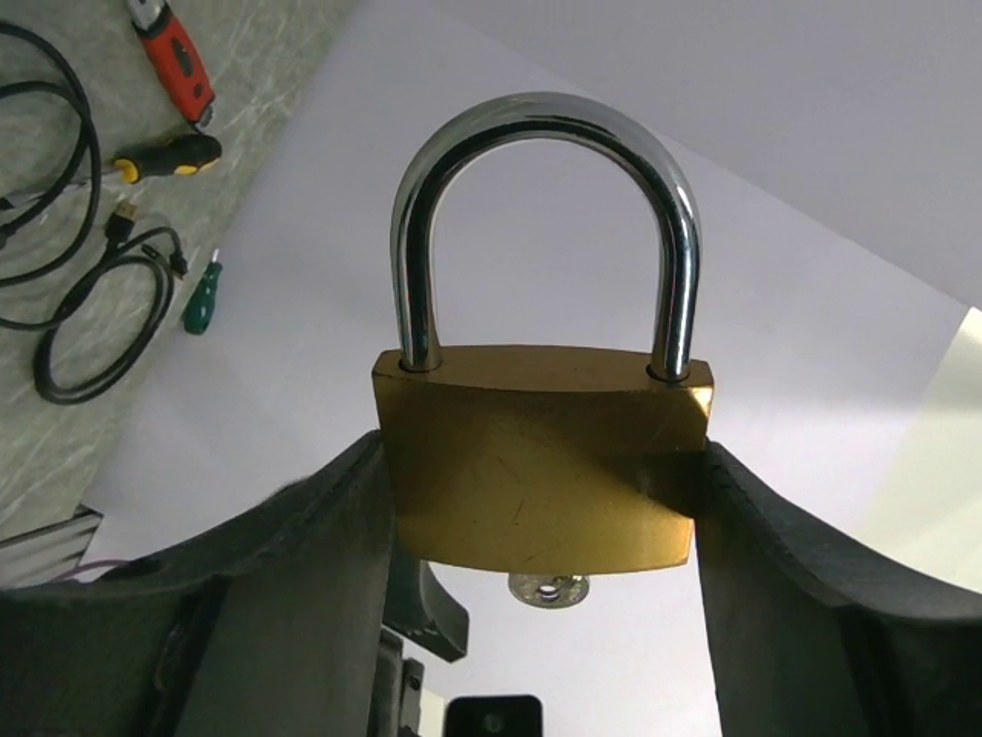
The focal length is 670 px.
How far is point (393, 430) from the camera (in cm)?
13.1
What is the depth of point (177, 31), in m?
0.464
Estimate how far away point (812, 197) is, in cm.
83.6
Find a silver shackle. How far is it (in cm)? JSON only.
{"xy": [527, 115], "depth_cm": 10.4}
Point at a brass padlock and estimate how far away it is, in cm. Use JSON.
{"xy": [543, 436], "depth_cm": 12.9}
